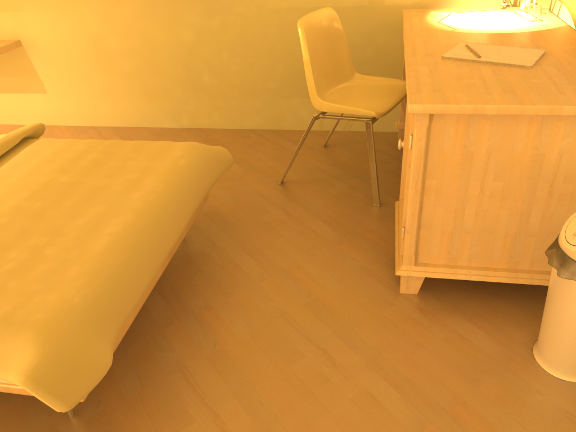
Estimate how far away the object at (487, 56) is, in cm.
177.0
